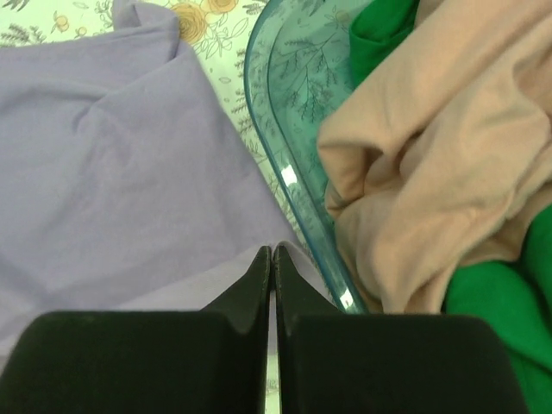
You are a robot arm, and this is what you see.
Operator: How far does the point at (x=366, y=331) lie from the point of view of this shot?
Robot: Approximately 3.2 centimetres.
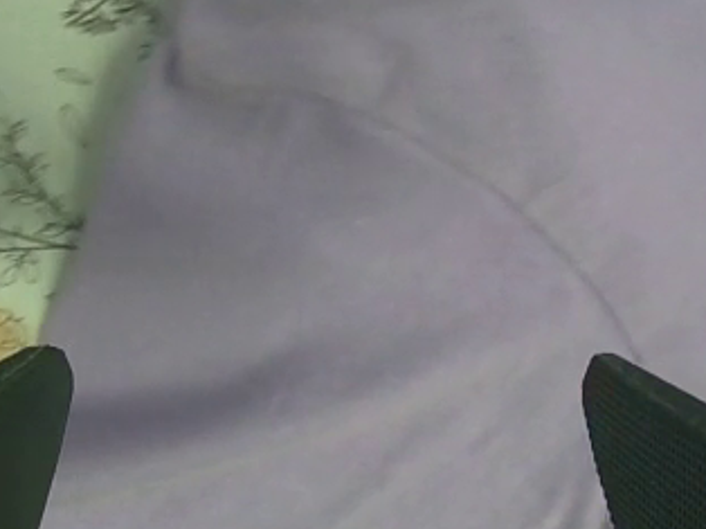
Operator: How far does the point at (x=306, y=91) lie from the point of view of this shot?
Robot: Approximately 17.2 centimetres.
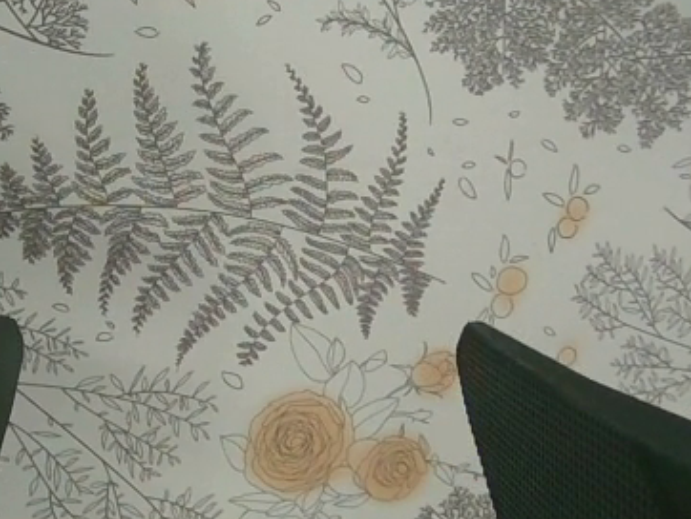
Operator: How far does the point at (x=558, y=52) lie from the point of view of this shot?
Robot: Approximately 27.4 centimetres.
